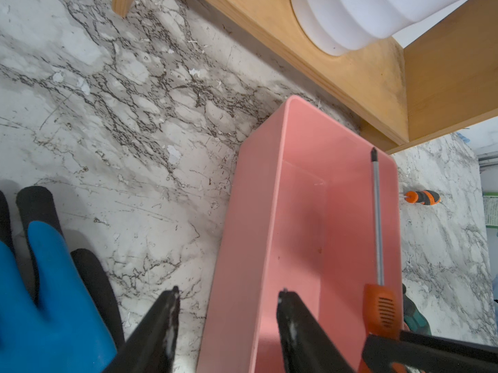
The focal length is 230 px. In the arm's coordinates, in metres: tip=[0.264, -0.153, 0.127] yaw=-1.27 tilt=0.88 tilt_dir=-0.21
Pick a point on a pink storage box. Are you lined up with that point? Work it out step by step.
Pink storage box: at (297, 243)
Where the gripper would land if it went straight down: (155, 268)
Error right in the image ~ 0.148 m
Error up in the image ~ 0.018 m
Image right, in the arm's axes = (cos(yaw), sin(yaw)) = (cos(-1.27), sin(-1.27)) = (0.296, -0.955)
Image up, in the arm's axes = (-sin(yaw), cos(yaw)) = (0.955, 0.296)
Move = error right * image right + error up * image up = 0.148 * (0.296, -0.955) + 0.018 * (0.955, 0.296) = (0.061, -0.136) m
Target = tip + move = (0.264, -0.153) + (0.061, -0.136) = (0.325, -0.289) m
Length of the move = sqrt(0.061**2 + (-0.136)**2) = 0.149 m
Lined up (within 0.02 m)? 0.149 >= 0.02, so no
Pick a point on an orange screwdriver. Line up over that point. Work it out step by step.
Orange screwdriver: at (382, 317)
Where the gripper would land if it went straight down: (155, 268)
Error right in the image ~ 0.127 m
Error up in the image ~ -0.027 m
Image right, in the arm's axes = (cos(yaw), sin(yaw)) = (cos(-1.27), sin(-1.27)) = (0.296, -0.955)
Image up, in the arm's axes = (-sin(yaw), cos(yaw)) = (0.955, 0.296)
Move = error right * image right + error up * image up = 0.127 * (0.296, -0.955) + (-0.027) * (0.955, 0.296) = (0.012, -0.129) m
Target = tip + move = (0.264, -0.153) + (0.012, -0.129) = (0.276, -0.282) m
Length of the move = sqrt(0.012**2 + (-0.129)**2) = 0.130 m
Already lined up (within 0.02 m)? 0.130 >= 0.02, so no
